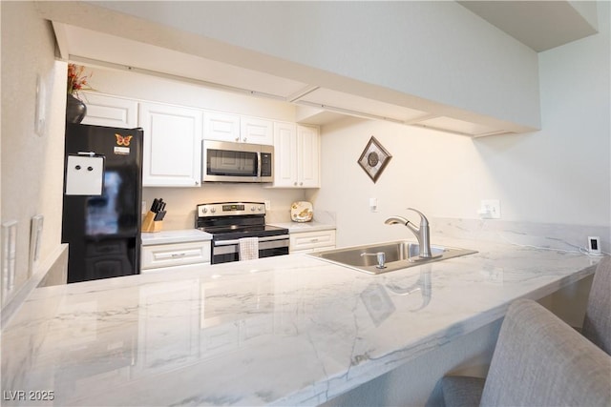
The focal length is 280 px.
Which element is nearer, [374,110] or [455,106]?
[455,106]

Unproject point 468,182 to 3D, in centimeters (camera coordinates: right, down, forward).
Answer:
(119, -15, 206)

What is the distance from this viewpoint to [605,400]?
387 mm

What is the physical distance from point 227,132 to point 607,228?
290 centimetres

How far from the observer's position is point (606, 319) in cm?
95

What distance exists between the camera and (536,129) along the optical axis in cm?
171

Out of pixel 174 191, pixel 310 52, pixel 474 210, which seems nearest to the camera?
pixel 310 52

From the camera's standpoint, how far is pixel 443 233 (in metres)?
2.17

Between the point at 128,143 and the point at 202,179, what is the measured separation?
2.76 feet

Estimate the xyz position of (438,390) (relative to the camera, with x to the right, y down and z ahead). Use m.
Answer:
(0.47, 0.66, 1.00)

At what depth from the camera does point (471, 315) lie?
718 mm

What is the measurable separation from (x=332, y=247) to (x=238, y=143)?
152 cm

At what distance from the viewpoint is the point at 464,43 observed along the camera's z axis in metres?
1.37

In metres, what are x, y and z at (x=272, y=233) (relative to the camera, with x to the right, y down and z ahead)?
(-0.32, 0.29, 2.75)

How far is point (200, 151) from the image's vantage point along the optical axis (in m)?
2.72

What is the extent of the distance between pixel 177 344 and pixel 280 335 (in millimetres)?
207

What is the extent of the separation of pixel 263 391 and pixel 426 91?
122 cm

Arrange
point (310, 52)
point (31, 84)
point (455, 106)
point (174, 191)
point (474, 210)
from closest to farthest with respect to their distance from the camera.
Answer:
point (31, 84) < point (310, 52) < point (455, 106) < point (474, 210) < point (174, 191)

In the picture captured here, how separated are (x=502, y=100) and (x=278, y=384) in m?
1.76

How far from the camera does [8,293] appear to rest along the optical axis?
2.12 feet

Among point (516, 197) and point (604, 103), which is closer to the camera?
point (604, 103)

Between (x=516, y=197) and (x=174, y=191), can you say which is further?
(x=174, y=191)

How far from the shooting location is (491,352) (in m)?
1.18
